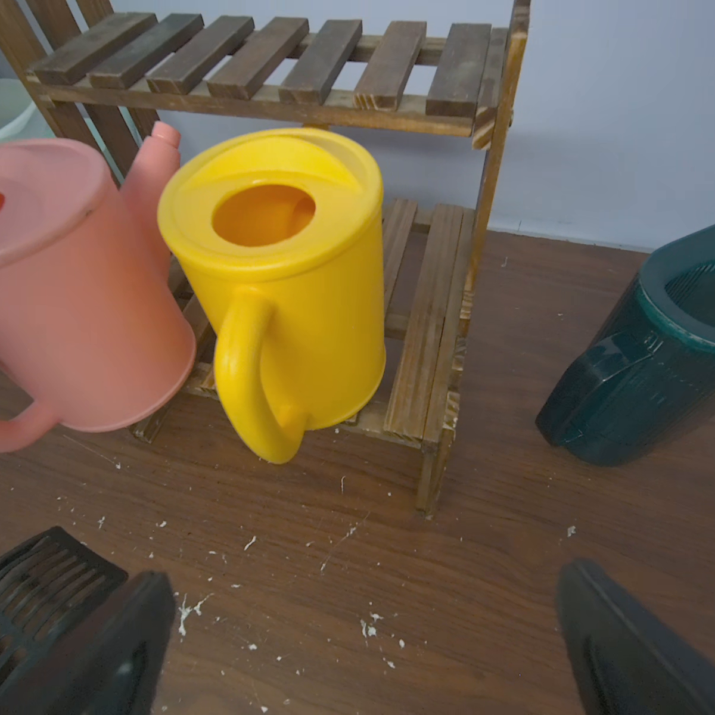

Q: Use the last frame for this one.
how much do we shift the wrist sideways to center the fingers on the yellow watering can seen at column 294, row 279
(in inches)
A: 1 inch to the left
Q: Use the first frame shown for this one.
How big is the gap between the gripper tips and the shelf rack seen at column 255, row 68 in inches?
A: 10 inches
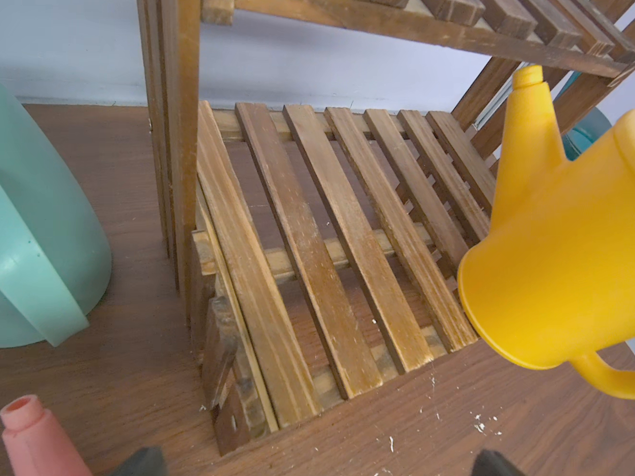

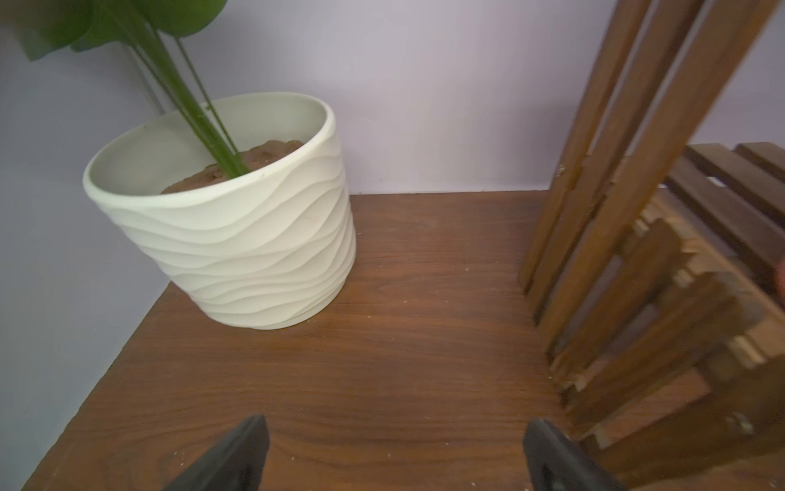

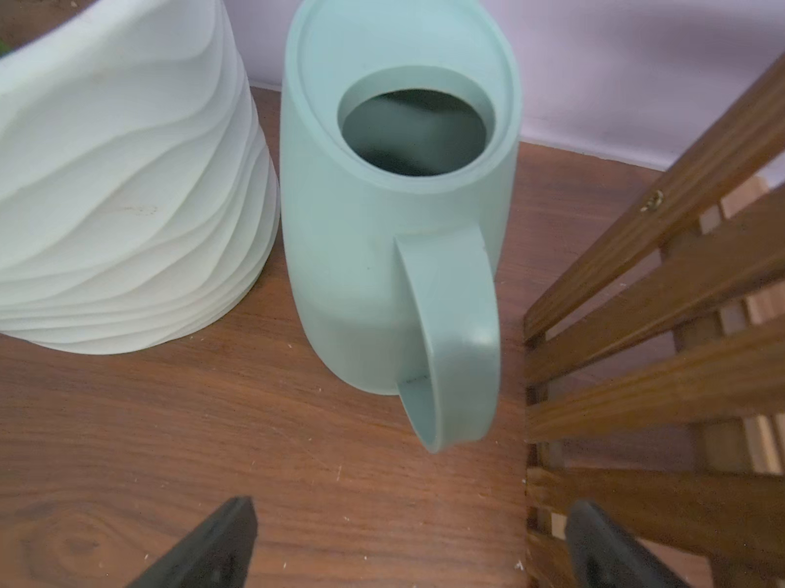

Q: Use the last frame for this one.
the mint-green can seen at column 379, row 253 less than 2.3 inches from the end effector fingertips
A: nope
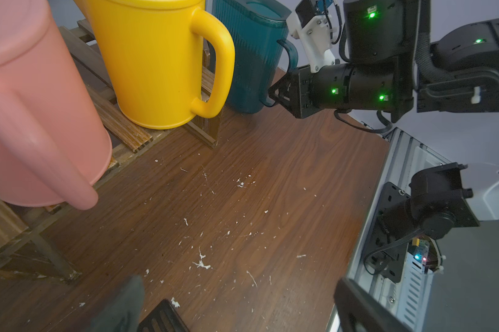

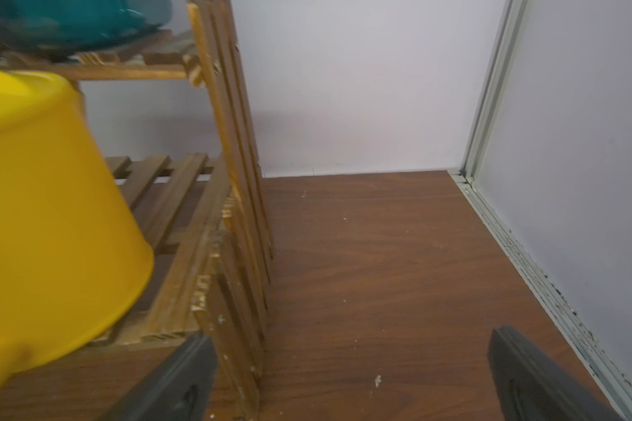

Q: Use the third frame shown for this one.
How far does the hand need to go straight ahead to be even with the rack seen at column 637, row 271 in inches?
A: 3 inches
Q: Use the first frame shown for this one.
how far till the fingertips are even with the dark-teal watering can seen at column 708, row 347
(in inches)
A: 6 inches
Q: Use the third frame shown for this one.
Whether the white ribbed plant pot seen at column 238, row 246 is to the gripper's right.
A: nope
